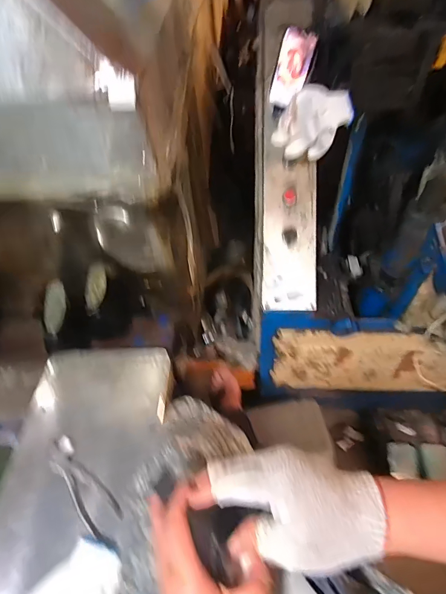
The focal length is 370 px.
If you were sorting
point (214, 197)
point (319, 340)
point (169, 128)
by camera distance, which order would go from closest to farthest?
1. point (169, 128)
2. point (319, 340)
3. point (214, 197)

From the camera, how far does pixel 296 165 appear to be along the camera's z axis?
2.939 ft

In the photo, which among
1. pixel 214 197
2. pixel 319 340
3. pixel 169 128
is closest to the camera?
pixel 169 128

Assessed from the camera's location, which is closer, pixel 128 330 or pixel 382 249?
pixel 128 330

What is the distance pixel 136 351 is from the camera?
28.00 inches

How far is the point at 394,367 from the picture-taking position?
3.493 ft

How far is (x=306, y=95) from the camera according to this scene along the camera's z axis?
0.688 m

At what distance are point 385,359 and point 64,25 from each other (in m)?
1.016

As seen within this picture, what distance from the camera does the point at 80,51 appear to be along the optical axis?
42.6 centimetres

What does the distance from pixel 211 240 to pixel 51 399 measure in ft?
1.775

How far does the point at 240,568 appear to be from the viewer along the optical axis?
28.6 centimetres

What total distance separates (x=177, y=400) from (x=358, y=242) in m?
0.950

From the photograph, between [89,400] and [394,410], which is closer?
[89,400]

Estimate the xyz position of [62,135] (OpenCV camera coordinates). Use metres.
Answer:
(-0.213, -0.215, 0.493)

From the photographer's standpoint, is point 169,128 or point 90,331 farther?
point 90,331

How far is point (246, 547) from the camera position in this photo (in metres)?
0.288

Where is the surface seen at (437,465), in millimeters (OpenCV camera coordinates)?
(685, 536, 1184)

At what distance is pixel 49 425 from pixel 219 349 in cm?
62.1

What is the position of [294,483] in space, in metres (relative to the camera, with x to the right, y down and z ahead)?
(0.054, 0.141, 0.281)

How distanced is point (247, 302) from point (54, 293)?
0.657 m

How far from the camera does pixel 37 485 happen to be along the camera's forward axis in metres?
0.541

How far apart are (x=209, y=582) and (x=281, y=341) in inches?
29.48

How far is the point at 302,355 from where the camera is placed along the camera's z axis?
40.65 inches
